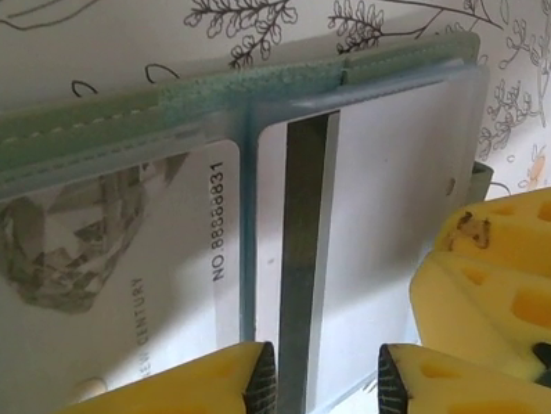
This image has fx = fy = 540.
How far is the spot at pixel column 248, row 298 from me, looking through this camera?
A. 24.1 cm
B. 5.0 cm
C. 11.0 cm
C. 11.0 cm
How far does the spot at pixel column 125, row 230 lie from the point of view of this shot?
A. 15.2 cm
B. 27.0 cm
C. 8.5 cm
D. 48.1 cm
C. 8.5 cm
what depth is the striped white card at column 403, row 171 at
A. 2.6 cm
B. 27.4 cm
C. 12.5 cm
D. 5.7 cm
C. 12.5 cm
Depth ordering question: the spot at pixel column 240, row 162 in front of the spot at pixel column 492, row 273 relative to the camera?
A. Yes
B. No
A. Yes
